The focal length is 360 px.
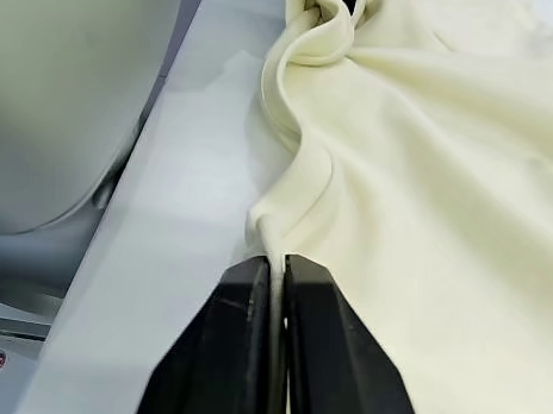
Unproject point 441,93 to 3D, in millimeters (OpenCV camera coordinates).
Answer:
(78, -53, 176)

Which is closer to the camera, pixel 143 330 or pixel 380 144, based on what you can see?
pixel 143 330

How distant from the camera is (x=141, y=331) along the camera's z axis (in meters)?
0.108

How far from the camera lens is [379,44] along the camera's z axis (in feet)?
0.631

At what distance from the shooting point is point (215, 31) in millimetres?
189

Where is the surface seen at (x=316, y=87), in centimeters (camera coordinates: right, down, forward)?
(1.9, -5.5, 17.3)

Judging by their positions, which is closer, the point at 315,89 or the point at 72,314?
the point at 72,314

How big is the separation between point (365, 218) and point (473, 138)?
7.3 centimetres

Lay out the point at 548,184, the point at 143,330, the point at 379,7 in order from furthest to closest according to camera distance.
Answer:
the point at 379,7, the point at 548,184, the point at 143,330

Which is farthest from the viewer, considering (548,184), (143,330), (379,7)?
(379,7)

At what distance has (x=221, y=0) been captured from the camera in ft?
0.671

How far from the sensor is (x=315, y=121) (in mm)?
161

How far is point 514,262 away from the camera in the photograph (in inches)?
4.79

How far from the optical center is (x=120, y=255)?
0.120 meters

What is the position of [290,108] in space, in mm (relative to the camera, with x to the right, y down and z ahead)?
(6, -41, 156)

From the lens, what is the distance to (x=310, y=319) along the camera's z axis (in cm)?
6.6

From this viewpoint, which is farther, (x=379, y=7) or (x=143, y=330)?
(x=379, y=7)

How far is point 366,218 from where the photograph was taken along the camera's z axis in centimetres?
12.9

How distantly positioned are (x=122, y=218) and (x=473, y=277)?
4.80 inches

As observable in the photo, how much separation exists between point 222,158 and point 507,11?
215 mm

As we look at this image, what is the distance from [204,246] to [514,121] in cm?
14.6

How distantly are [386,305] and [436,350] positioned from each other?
19mm

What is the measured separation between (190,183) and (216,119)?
35 mm
